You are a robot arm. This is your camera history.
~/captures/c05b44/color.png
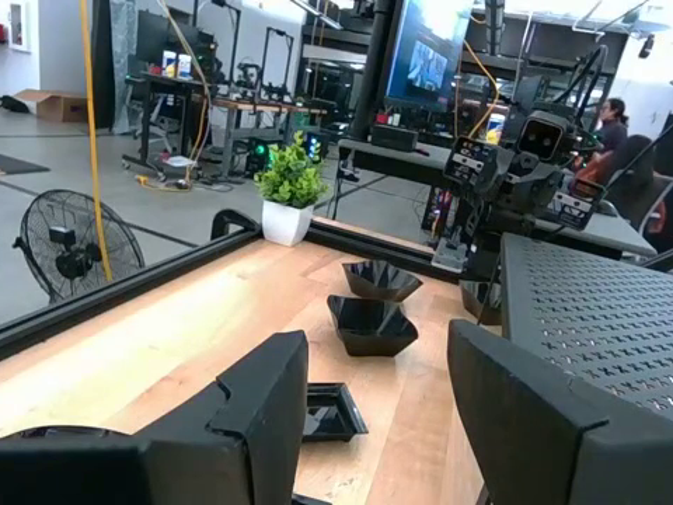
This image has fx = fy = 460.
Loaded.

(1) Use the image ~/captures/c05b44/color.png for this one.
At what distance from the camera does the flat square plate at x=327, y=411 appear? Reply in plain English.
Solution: The z-distance from the camera to the flat square plate at x=327, y=411 is 0.375 m.
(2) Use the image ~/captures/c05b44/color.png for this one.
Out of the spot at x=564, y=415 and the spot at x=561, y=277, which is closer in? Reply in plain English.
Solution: Of the spot at x=564, y=415 and the spot at x=561, y=277, the shallower in depth is the spot at x=564, y=415.
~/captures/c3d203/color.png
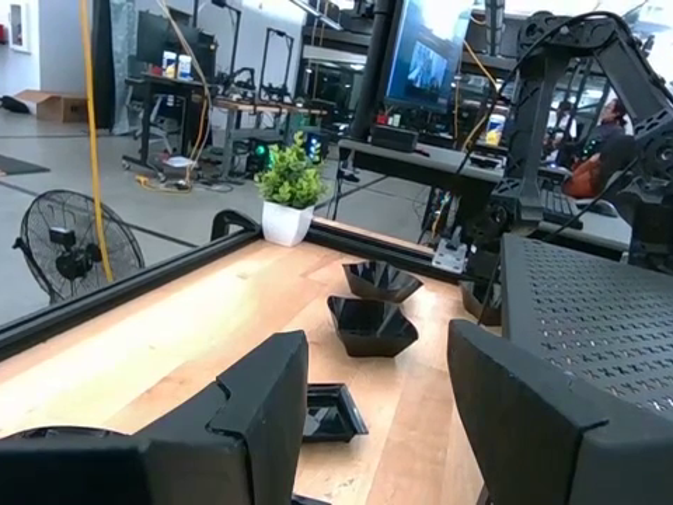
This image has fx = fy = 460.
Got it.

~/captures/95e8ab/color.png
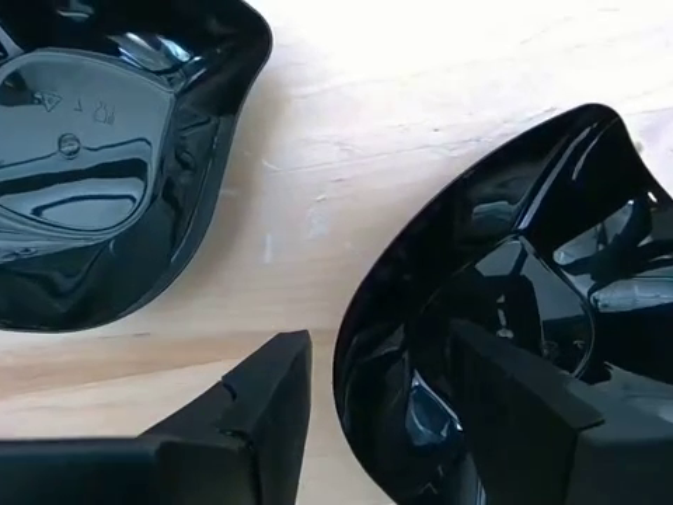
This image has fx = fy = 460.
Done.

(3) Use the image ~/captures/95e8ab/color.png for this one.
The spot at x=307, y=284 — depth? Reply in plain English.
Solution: Seen from the camera, the spot at x=307, y=284 lies at a depth of 0.121 m.
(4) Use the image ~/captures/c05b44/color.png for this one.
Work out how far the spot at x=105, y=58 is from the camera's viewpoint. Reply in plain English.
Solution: Relative to the camera, the spot at x=105, y=58 sits at a depth of 4.509 m.
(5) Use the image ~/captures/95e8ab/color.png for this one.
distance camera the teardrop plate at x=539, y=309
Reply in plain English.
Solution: The camera depth at the teardrop plate at x=539, y=309 is 0.115 m.
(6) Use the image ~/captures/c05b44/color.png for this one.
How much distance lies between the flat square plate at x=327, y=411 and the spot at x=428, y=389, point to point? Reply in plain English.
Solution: From the flat square plate at x=327, y=411 to the spot at x=428, y=389 it is 0.120 m.
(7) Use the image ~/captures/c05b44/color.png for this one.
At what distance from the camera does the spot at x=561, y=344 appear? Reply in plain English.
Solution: The range from the camera to the spot at x=561, y=344 is 0.244 m.
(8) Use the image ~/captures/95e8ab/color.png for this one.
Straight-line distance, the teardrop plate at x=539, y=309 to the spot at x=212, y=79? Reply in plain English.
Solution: The real-world distance between the teardrop plate at x=539, y=309 and the spot at x=212, y=79 is approximately 0.097 m.
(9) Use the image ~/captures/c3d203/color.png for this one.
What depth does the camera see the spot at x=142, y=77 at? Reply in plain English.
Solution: The camera's distance to the spot at x=142, y=77 comes out to 4.037 m.
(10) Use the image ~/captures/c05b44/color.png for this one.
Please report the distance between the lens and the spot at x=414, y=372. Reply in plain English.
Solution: Relative to the camera, the spot at x=414, y=372 sits at a depth of 0.471 m.
